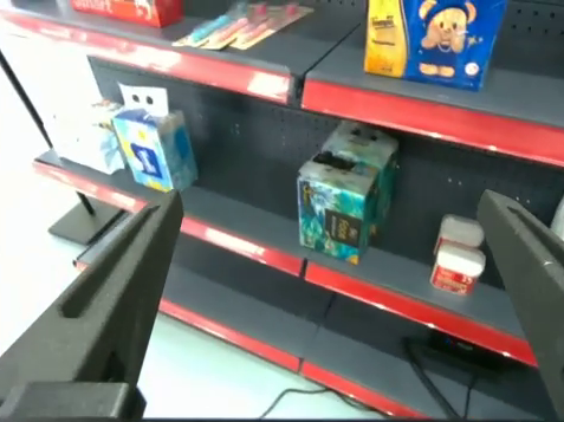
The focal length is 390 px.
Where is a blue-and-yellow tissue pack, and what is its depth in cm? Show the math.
Pixel: (430, 36)
Opposite edges: (367, 36), (493, 45)
Span in the image = √((493 - 367)² + (45 - 36)²) = 126 px
Physical span ≈ 15.3 cm
Distance from the camera = focal length · physical span / span in the image = 390 · 15.3 / 126 = 47.4 cm
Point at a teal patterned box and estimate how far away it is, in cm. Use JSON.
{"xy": [360, 143], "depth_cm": 77.3}
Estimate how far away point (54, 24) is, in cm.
68.3
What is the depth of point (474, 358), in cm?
99.3
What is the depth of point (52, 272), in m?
1.37
